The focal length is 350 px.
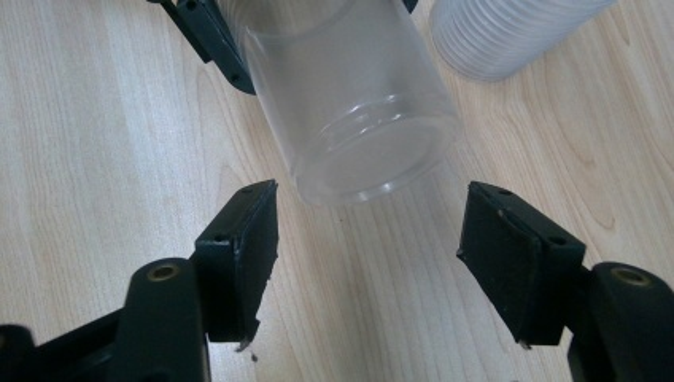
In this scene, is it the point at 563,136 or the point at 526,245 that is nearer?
the point at 526,245

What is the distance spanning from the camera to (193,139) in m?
0.195

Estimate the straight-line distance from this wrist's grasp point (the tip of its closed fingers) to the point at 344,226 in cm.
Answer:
8.8

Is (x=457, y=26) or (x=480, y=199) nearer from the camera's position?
(x=480, y=199)

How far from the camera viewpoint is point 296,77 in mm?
100

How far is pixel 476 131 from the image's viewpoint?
8.52 inches

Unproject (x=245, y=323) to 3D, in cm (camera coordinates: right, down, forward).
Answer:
(-1.9, 2.8, 7.3)

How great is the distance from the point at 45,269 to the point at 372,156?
18.7 centimetres

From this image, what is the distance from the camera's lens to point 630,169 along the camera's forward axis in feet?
0.743

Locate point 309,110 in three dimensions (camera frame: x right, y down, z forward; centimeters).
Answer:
(-0.7, -2.2, 9.5)

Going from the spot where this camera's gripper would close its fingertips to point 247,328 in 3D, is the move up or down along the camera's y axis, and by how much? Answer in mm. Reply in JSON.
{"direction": "down", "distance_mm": 23}

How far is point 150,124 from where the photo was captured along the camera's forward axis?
19.3cm

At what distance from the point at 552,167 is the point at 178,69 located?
23.7cm

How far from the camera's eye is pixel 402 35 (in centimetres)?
10.0

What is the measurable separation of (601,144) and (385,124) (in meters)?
0.214

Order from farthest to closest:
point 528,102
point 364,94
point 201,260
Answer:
point 528,102 → point 364,94 → point 201,260

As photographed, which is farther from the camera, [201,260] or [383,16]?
[383,16]

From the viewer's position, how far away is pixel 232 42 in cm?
12.0

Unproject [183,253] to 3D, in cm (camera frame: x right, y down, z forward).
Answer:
(-8.3, 3.4, 18.7)

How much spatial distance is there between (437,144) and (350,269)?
0.367ft

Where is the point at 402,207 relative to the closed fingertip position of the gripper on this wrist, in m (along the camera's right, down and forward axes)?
(0.030, 0.004, 0.092)

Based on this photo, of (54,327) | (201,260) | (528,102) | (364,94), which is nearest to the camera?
(201,260)

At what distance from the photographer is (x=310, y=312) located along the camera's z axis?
0.626ft

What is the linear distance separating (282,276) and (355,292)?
42mm

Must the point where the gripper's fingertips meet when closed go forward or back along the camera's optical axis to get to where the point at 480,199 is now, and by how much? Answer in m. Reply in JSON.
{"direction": "back", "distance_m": 0.021}

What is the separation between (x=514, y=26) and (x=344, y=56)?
0.120 m

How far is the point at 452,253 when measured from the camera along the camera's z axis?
0.205m
